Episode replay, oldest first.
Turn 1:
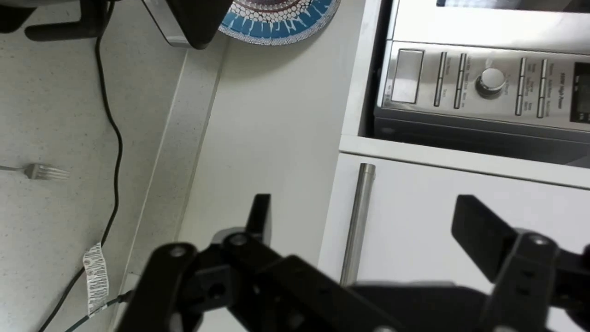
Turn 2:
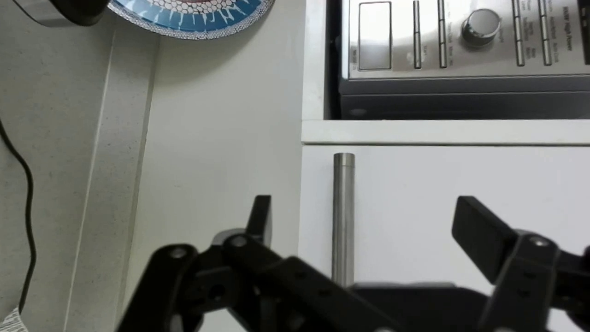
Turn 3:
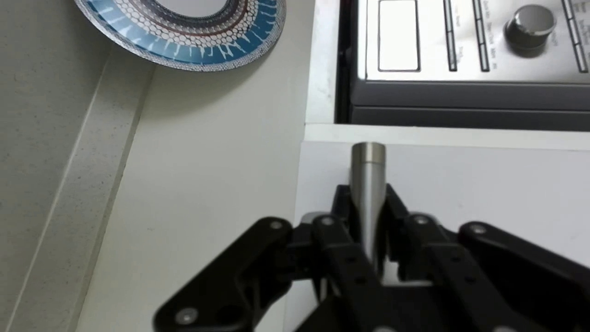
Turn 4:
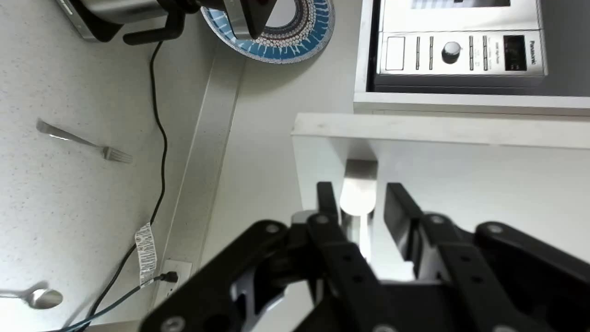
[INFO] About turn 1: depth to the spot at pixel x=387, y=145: 0.371 meters
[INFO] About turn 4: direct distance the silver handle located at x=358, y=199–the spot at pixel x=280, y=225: 0.058 meters
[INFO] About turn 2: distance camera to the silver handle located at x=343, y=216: 0.239 meters
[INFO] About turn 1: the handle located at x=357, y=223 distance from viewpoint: 0.339 meters
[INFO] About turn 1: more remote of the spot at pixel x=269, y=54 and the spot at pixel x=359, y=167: the spot at pixel x=269, y=54
